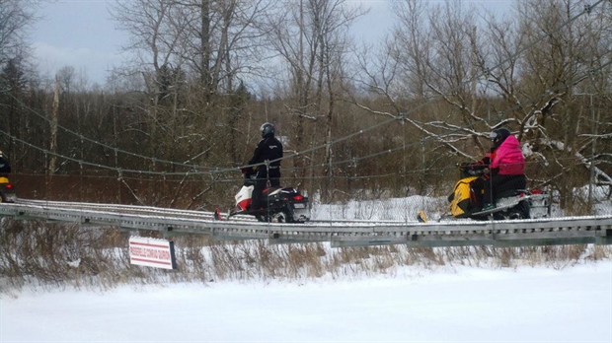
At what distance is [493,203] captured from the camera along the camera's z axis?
14.7 m

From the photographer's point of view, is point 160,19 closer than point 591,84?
No

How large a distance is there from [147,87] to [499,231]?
29.8 meters

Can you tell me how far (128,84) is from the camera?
47531mm

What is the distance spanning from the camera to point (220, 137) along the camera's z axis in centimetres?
3803

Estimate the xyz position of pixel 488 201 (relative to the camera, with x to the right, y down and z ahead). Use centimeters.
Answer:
(194, 32, 1480)

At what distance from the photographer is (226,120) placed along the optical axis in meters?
39.0

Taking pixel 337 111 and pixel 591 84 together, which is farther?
pixel 337 111

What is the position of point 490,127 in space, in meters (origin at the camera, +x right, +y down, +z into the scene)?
(4.09, -0.98, 30.95)

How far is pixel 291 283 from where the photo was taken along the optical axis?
23156 mm

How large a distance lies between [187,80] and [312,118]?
3.75 m

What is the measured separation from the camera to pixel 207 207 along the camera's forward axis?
32906 mm

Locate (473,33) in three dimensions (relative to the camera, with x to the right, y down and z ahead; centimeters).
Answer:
(392, -325, 3266)

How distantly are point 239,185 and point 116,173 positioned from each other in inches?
236

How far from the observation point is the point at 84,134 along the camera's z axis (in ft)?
178

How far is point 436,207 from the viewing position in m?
19.1

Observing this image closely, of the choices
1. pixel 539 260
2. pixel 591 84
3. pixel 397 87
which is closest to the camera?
pixel 539 260

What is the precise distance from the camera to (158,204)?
31.5 metres

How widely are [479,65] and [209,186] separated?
6.55m

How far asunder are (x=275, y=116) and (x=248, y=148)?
7.31 metres

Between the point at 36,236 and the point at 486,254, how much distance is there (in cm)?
1012

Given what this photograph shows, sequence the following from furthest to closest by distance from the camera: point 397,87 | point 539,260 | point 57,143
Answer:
point 57,143 > point 397,87 > point 539,260

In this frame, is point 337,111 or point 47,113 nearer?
point 337,111
